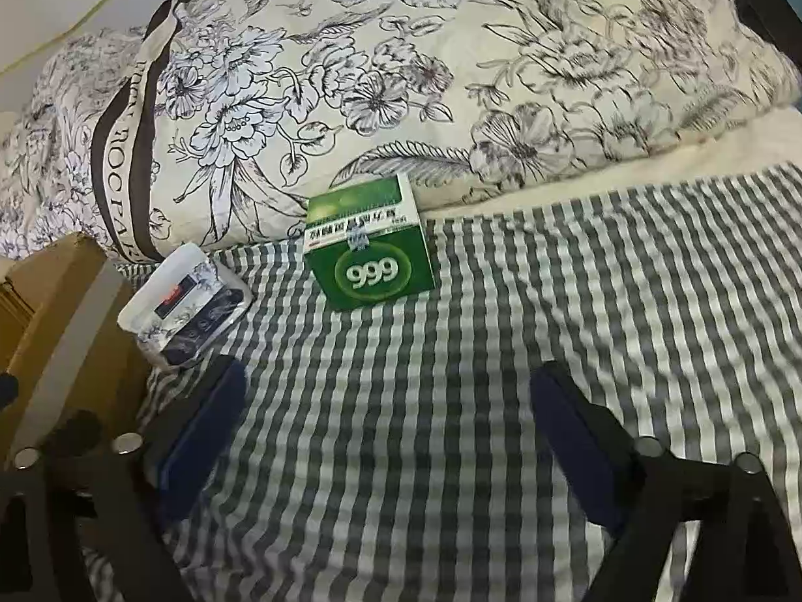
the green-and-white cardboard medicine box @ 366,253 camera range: 11.7 inches
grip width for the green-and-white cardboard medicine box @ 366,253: 3.5 inches
